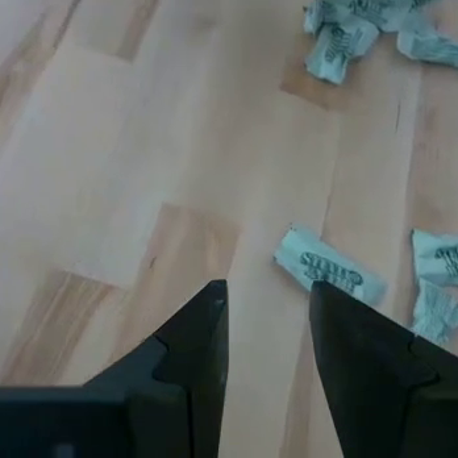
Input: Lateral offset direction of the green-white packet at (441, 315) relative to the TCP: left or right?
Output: right
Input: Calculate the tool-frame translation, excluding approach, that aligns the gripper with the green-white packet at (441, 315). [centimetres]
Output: 9.9 centimetres to the right, 6.4 centimetres down
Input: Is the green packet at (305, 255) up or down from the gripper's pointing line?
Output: down
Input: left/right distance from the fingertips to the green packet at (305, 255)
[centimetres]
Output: 2.8 centimetres to the right
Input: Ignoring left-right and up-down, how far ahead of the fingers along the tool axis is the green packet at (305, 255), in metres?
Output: 0.107 metres
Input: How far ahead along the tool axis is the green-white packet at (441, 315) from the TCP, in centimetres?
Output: 9.6 centimetres
